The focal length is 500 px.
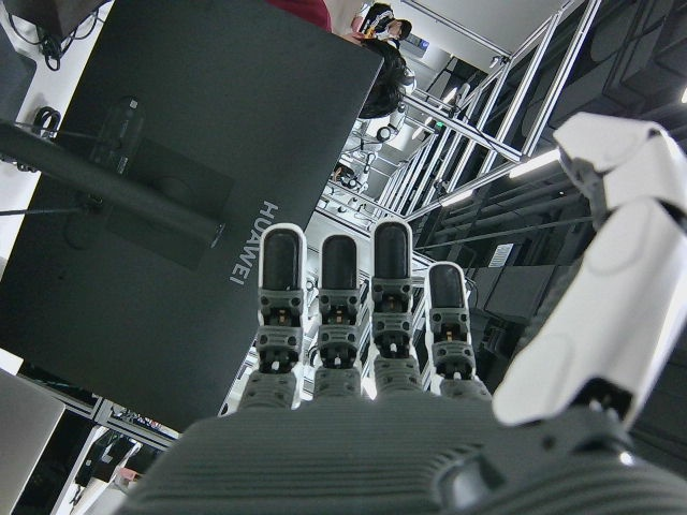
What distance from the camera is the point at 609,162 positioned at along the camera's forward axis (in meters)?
0.10

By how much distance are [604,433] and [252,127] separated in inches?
22.26

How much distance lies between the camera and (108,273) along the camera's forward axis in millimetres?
607

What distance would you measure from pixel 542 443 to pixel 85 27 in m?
0.84

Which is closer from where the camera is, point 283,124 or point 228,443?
point 228,443

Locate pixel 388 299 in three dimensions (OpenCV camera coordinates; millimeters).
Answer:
(18, 16, 207)

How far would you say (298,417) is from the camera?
0.11 meters

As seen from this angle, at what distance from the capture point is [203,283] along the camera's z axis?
1.987ft

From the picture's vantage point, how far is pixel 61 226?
60.4 centimetres

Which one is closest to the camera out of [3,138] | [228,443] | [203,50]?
[228,443]

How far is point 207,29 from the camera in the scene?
1.908 feet

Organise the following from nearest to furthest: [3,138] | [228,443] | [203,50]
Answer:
[228,443]
[3,138]
[203,50]

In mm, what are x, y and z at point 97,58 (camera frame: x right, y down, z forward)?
(-292, -238, 583)

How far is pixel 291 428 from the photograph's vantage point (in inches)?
4.04

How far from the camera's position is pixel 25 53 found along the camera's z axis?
2.050 ft

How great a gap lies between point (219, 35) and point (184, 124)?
11.2 centimetres

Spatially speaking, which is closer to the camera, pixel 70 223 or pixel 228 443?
pixel 228 443

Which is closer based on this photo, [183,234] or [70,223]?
[183,234]

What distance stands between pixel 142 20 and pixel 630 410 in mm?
652

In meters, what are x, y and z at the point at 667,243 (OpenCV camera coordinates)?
(0.056, -0.003, 0.087)

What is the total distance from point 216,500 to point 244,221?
529 mm

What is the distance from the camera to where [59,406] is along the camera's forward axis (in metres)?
0.70
